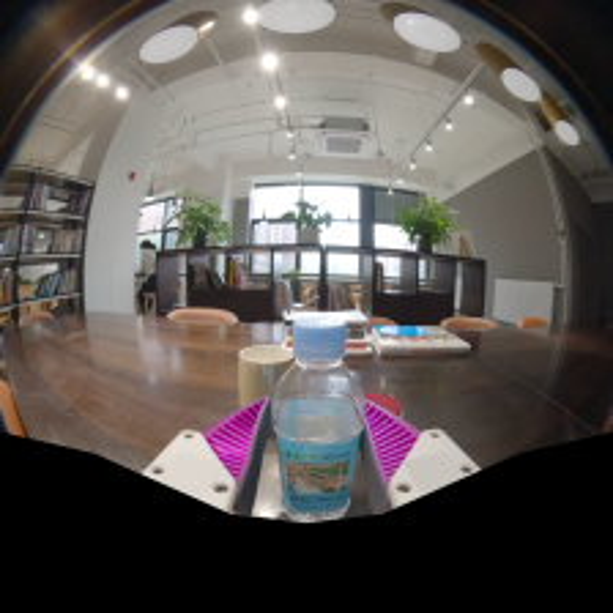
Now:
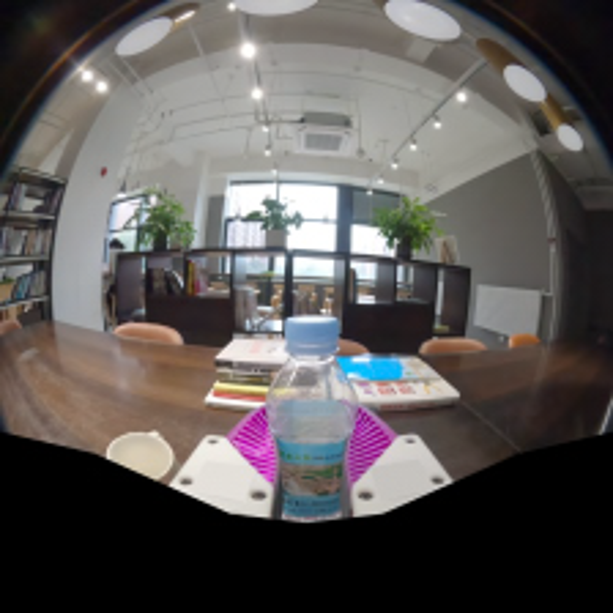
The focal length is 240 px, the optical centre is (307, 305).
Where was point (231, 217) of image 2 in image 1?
[256, 219]
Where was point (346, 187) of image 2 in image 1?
[367, 187]
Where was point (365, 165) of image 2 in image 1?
[384, 166]
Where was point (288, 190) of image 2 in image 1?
[313, 191]
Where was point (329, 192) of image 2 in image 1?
[352, 193]
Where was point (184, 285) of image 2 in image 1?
[225, 280]
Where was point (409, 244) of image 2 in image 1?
[429, 240]
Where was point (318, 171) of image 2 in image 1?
[340, 172]
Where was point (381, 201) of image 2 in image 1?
[402, 200]
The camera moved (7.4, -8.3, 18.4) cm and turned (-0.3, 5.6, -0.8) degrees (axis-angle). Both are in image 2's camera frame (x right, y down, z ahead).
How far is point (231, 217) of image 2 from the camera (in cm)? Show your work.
Match in image 1: (256, 219)
Lens distortion: too large to triangulate
Depth ≈ 597.6 cm
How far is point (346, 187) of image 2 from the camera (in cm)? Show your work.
Match in image 1: (367, 187)
Lens distortion: too large to triangulate
Depth ≈ 591.5 cm
